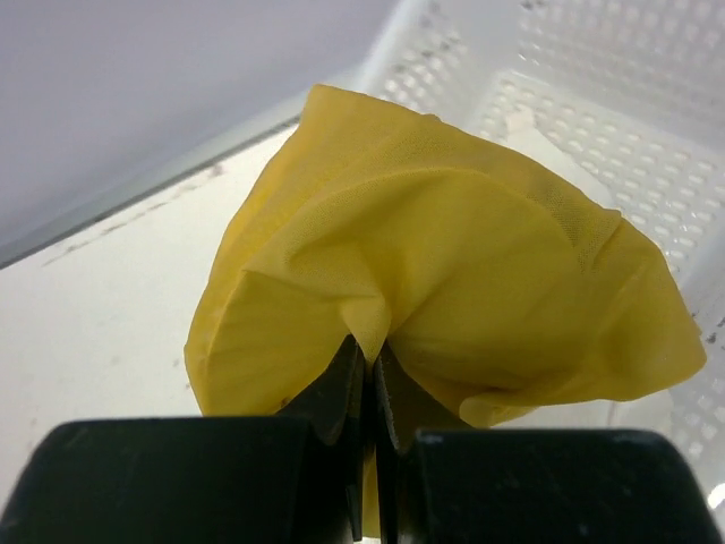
Input: What's the distance to point [681, 241] from the camera position, in inches? Just the number.
Output: 10.9
Input: I'd like to know the distance between point [512, 328] and point [310, 158]. [inches] Just the number.
Output: 3.1
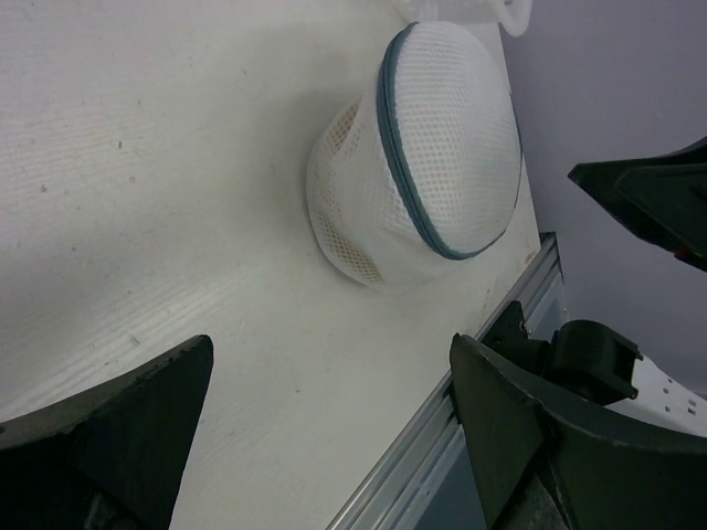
Input: What's the distance to point [487, 374] from the camera position, in inches? Just the number.
Output: 4.3
Input: I'd like to know the distance between point [445, 472] and point [452, 162]. [inches] Just the number.
Output: 13.6
